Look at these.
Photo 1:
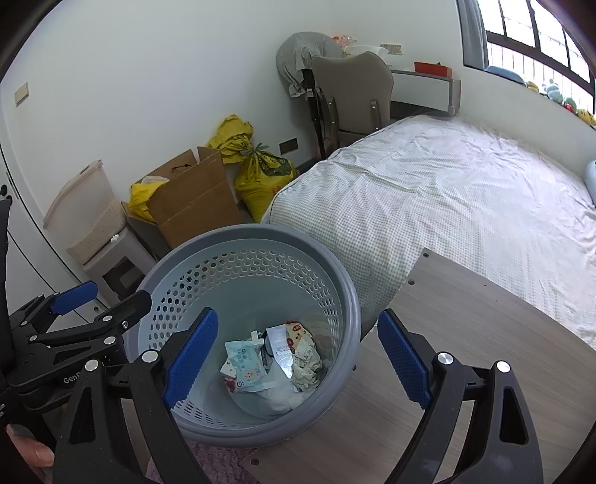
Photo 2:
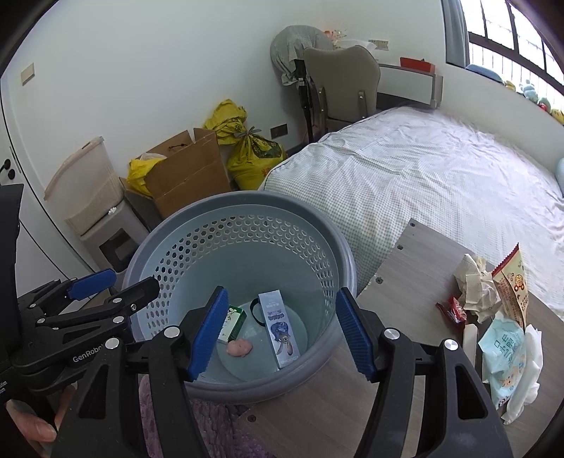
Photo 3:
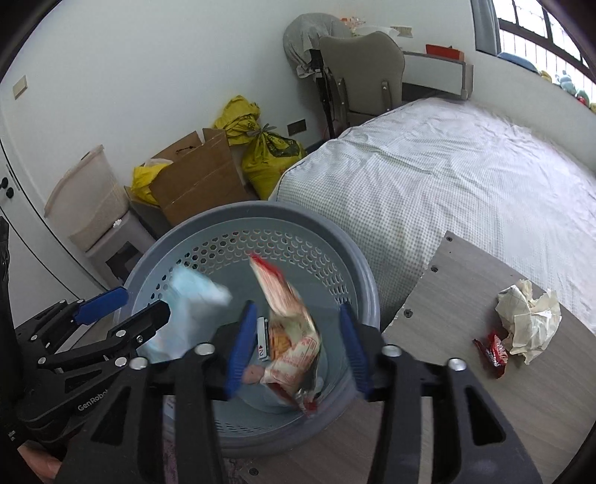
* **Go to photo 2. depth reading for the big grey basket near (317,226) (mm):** 255
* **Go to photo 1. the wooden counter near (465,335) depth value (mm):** 171
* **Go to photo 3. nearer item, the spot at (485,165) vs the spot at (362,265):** spot at (362,265)
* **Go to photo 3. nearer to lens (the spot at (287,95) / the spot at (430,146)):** spot at (430,146)
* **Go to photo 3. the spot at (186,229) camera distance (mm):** 255
